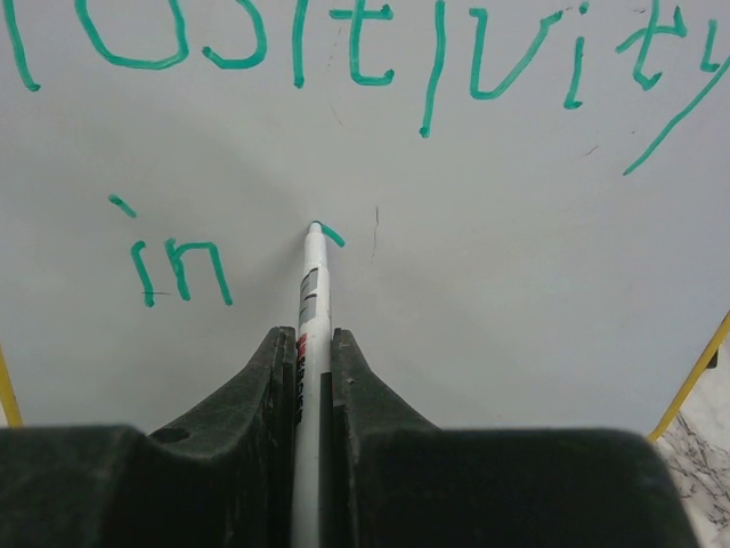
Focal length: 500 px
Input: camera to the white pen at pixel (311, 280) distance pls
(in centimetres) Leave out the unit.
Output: 15.8
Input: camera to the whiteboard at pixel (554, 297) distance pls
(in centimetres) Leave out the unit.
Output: 23.1
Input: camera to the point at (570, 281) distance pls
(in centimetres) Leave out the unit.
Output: 22.7
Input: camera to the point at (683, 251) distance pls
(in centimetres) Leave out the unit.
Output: 23.0
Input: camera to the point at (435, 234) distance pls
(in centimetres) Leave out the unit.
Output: 20.3
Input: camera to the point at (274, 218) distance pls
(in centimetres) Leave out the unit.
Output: 18.7
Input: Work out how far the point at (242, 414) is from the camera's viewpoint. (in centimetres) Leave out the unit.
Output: 8.1
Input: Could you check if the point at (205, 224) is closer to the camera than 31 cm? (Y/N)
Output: Y
